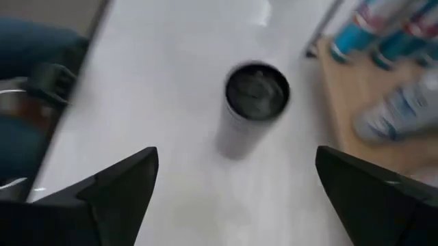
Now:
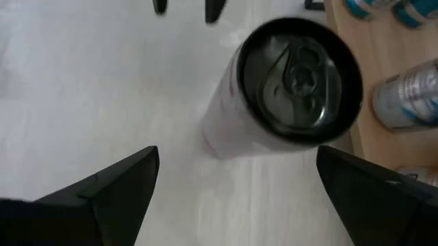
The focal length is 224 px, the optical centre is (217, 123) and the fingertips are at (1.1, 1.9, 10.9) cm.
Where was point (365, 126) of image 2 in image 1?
[351, 144]
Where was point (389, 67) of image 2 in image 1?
[368, 99]
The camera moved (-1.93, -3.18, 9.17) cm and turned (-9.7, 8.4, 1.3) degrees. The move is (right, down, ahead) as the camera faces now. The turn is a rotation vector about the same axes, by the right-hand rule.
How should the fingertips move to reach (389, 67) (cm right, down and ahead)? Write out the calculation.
Same point in image 1: (368, 99)
Lens distortion: small
Without the rotation = (368, 99) rotated by (9.7, -8.4, -1.3) degrees = (327, 60)
Parallax in x = 327 - 389 = -62 px
Pixels from centre = 327 - 217 = 110 px
Depth = (focal length * move right - pixels from centre * move ahead) / parallax = (224 * (-1.93) - 110 * 9.17) / (-62) = (-432.32 - 1008.7) / (-62) = -1441.02 / (-62) = 23.2 cm
Right of the camera ≈ 18.2 cm
Down from the camera ≈ -5.8 cm
Offset = (right, down, depth) - fingertips = (18.2, -5.8, 23.2) - (1.1, 1.9, 10.9) = (17.1, -7.7, 12.3) cm
Between the fingers? no
